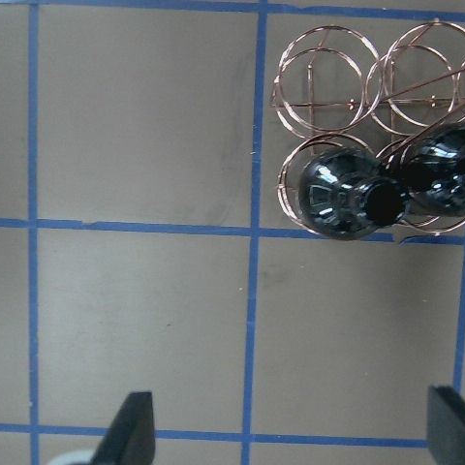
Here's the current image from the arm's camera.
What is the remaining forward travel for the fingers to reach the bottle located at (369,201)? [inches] Roughly 3.3 in ahead of the tips.
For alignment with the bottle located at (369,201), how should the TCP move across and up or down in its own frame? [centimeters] Go 4.9 cm right and 6.8 cm up.
